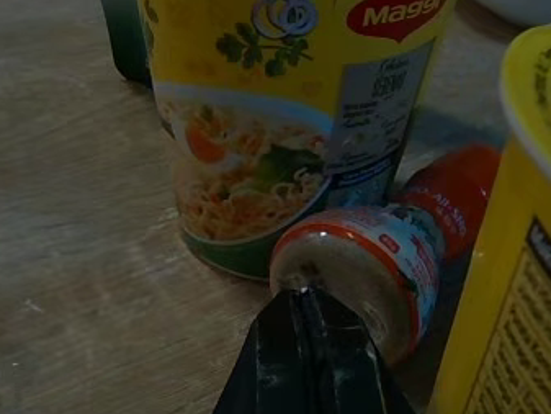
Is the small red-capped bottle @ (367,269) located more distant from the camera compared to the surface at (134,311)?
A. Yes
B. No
B
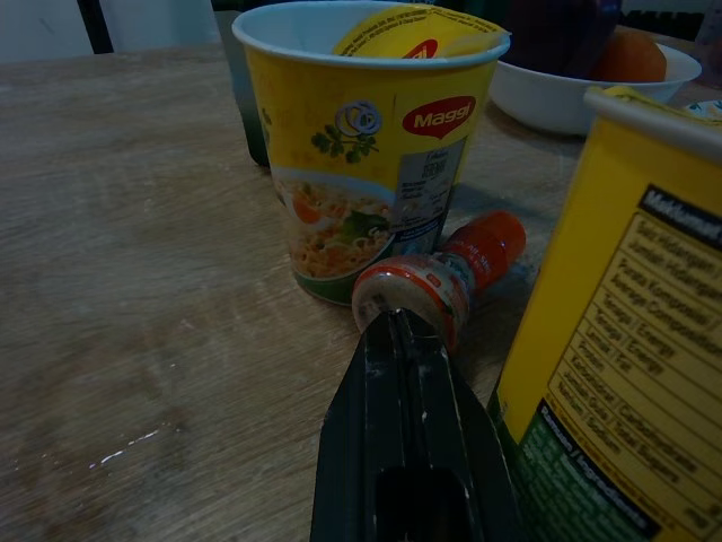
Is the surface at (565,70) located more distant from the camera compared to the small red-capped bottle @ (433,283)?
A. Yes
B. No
A
